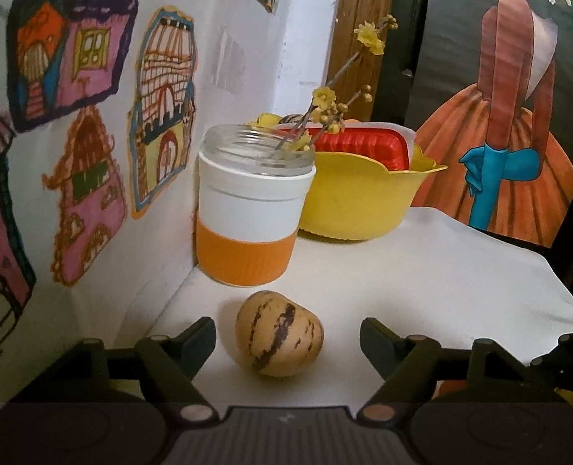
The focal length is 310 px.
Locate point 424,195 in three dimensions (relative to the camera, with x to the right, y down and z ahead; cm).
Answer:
(32.8, -9.2, 68.9)

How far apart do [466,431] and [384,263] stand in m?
0.266

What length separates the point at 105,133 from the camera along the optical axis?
0.096 metres

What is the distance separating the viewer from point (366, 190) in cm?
25.6

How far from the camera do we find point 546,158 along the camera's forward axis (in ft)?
1.923

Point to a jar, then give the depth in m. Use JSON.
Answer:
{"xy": [252, 204], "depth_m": 0.195}

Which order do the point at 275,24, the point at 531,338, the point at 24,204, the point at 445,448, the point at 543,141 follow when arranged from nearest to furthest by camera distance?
the point at 445,448
the point at 24,204
the point at 531,338
the point at 275,24
the point at 543,141

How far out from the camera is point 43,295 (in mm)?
74

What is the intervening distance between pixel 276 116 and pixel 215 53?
185mm

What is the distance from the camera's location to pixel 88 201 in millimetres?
93

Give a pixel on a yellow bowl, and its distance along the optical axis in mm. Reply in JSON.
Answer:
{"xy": [360, 200], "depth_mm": 265}

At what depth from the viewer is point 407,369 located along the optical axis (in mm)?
78

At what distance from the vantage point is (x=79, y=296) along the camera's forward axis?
0.093m

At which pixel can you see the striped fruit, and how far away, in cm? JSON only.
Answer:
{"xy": [279, 334], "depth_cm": 14.4}

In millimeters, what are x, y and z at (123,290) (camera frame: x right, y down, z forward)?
(-77, 27, 132)

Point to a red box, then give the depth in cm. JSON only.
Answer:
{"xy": [360, 145], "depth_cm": 28.6}

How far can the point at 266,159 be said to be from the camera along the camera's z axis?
20.0 cm

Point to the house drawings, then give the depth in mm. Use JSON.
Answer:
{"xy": [75, 95], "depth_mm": 72}

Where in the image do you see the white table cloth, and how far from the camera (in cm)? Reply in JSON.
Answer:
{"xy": [432, 267], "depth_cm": 31.0}

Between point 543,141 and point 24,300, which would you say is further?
point 543,141

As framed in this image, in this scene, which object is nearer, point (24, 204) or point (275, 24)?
point (24, 204)

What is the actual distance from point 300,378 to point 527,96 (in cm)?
80.2

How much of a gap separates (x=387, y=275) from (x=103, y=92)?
0.268 metres
